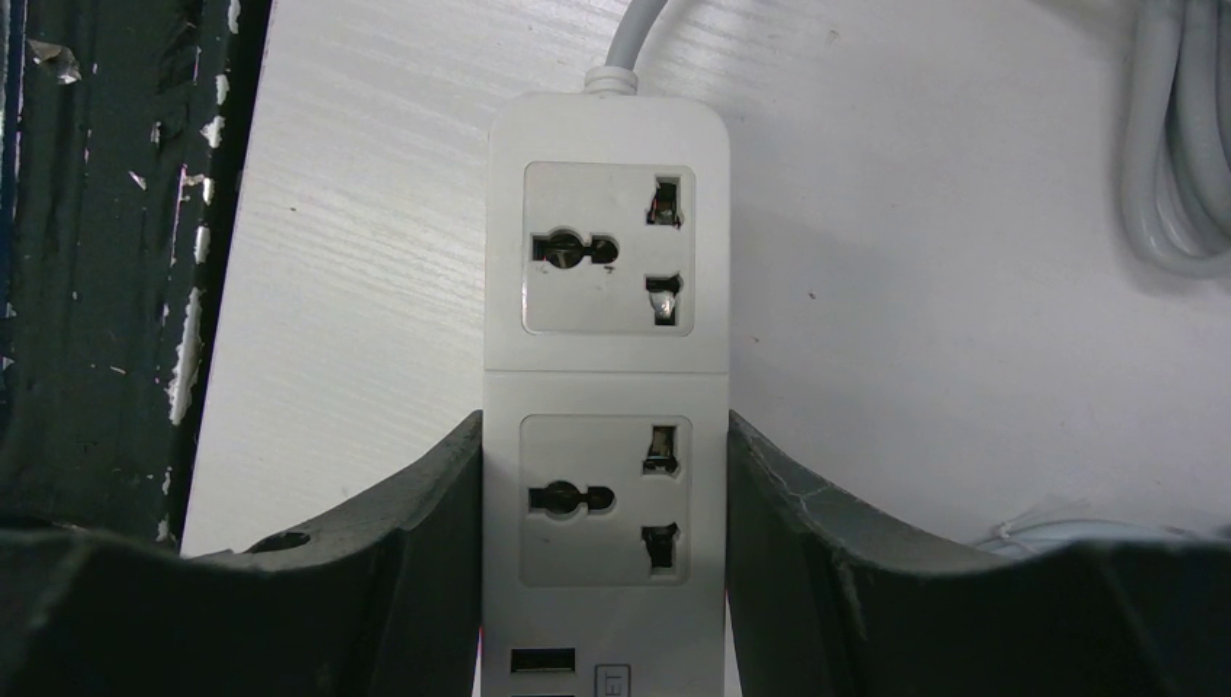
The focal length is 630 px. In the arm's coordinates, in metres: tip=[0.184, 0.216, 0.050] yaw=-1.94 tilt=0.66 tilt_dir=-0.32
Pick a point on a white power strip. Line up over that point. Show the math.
White power strip: at (606, 363)
Going straight down, the gripper lands at: (605, 421)
Gap right in the picture ≈ 0.002 m
Gap up in the picture ≈ 0.021 m
Picture right, in the arm's axes = (cos(yaw), sin(yaw)) = (cos(-1.94), sin(-1.94)) = (-0.361, -0.933)
Picture up, in the arm's axes = (-sin(yaw), cos(yaw)) = (0.933, -0.361)
Move = gap right × picture right + gap up × picture up = 0.002 × (-0.361, -0.933) + 0.021 × (0.933, -0.361) = (0.019, -0.009) m
Goal = tip + move = (0.184, 0.216) + (0.019, -0.009) = (0.203, 0.207) m
Length of the move = √(0.019² + (-0.009)²) = 0.021 m
Already lined up (within 0.02 m)? 0.021 ≥ 0.02, so no
